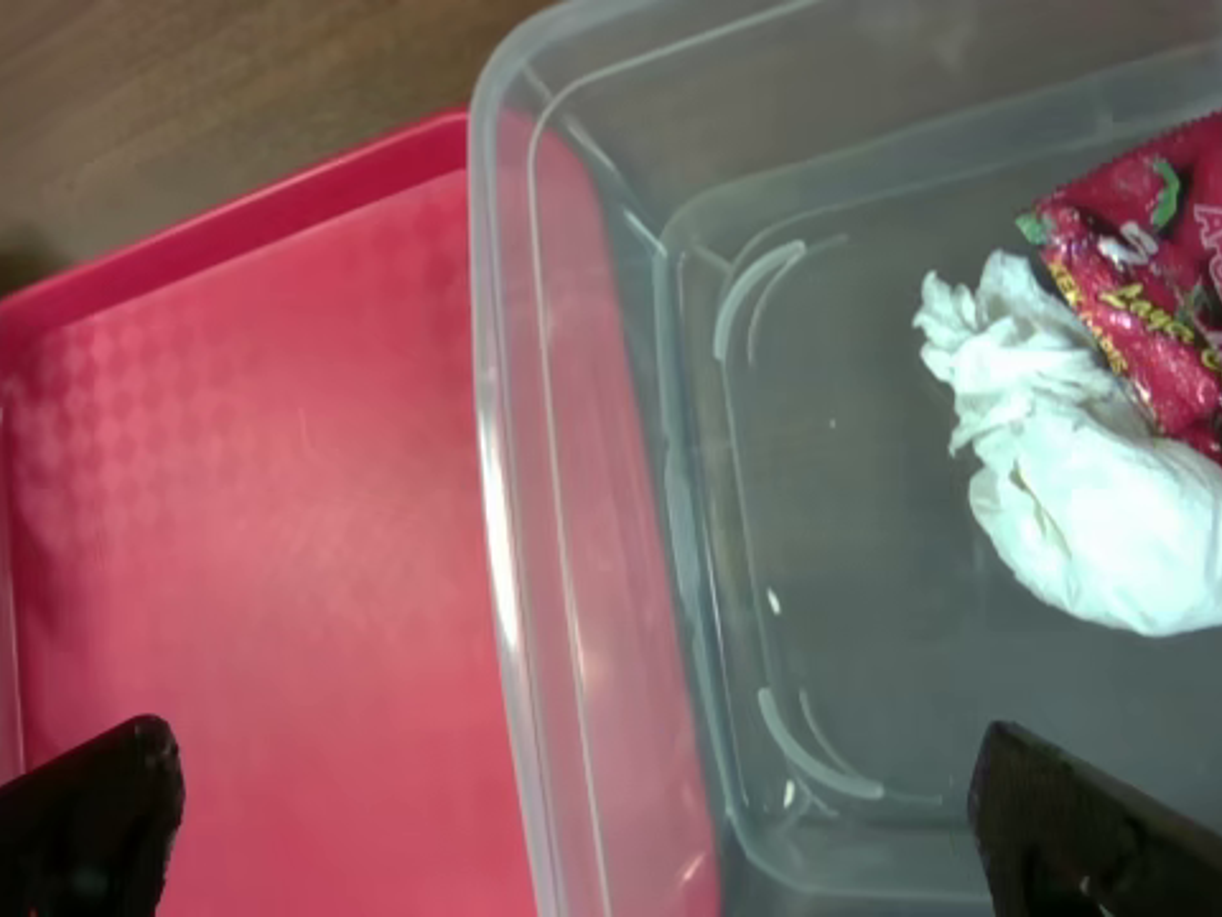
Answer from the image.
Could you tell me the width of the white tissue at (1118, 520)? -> It measures about 38 mm.
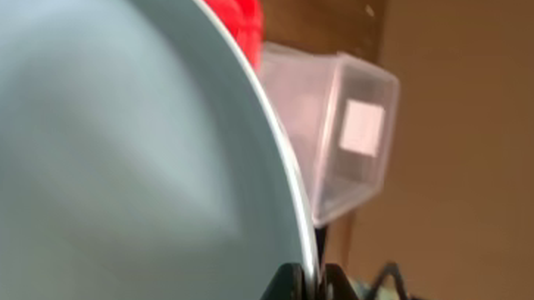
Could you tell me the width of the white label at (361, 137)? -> It measures about 60 mm.
